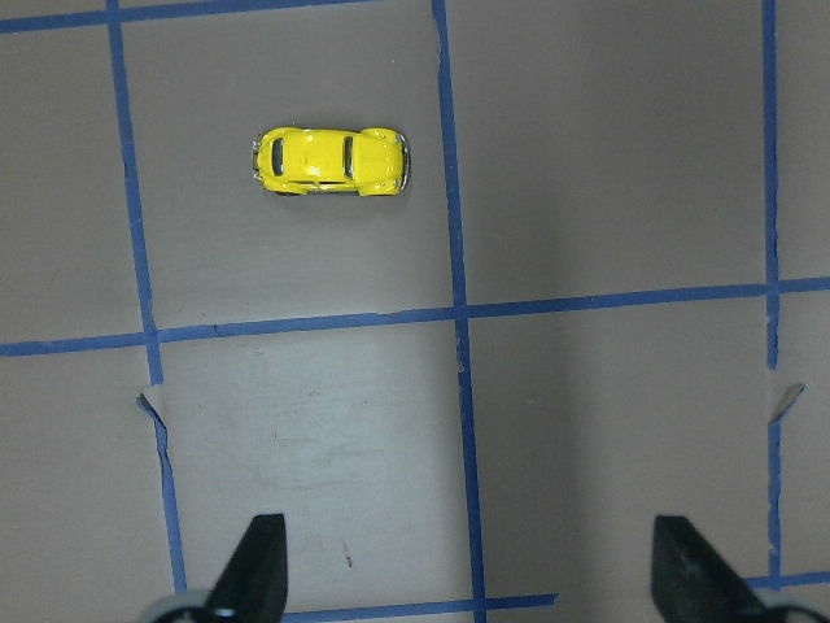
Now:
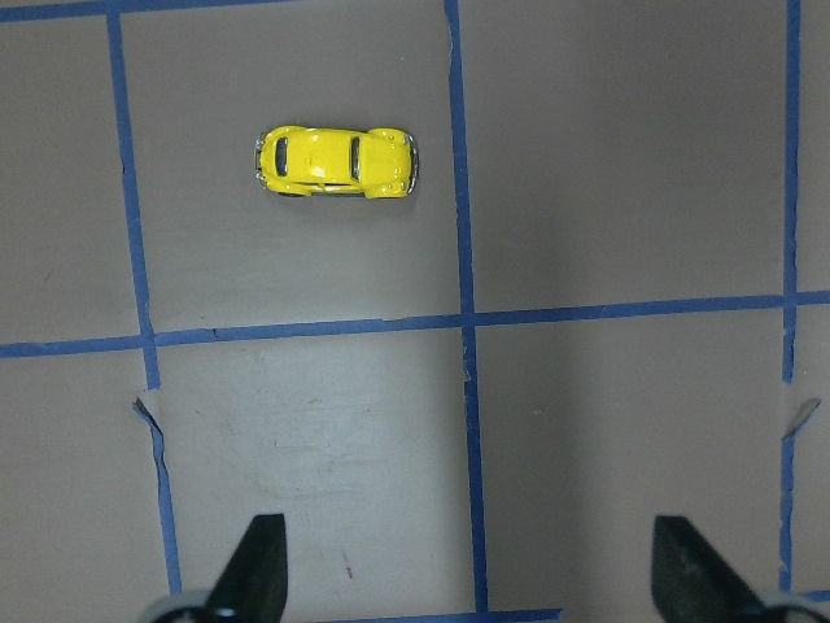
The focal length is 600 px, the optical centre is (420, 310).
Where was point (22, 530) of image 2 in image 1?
[30, 524]
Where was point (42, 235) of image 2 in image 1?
[47, 236]
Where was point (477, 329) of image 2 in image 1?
[470, 321]
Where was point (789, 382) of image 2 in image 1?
[773, 368]
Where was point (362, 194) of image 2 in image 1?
[356, 191]
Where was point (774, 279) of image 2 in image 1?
[757, 268]
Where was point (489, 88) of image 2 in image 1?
[477, 88]
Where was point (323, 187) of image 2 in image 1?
[318, 185]
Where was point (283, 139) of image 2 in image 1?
[279, 140]
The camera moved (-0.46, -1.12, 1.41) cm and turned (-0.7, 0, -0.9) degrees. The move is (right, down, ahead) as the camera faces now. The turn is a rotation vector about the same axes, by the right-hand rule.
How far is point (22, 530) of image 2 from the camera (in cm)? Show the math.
In image 1: (30, 524)
Lens distortion: small
Without the rotation = (30, 524) rotated by (0.7, 0, 0.9) degrees = (28, 510)
Shift in y = 510 - 530 = -20 px
Pixels from centre = 510 - 310 = 200 px
Depth = (focal length · move down - pixels from centre · move ahead) / shift = (600 · (-1.12) - 200 · 1.41) / (-20) = (-672 - 282) / (-20) = -954 / (-20) = 47.7 cm
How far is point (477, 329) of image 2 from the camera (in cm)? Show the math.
In image 1: (470, 321)
Lens distortion: small
Without the rotation = (470, 321) rotated by (0.7, 0, 0.9) degrees = (470, 314)
Shift in y = 314 - 329 = -15 px
Pixels from centre = 314 - 310 = 4 px
Depth = (focal length · move down - pixels from centre · move ahead) / shift = (600 · (-1.12) - 4 · 1.41) / (-15) = (-672 - 5.64) / (-15) = -677.64 / (-15) = 45.2 cm
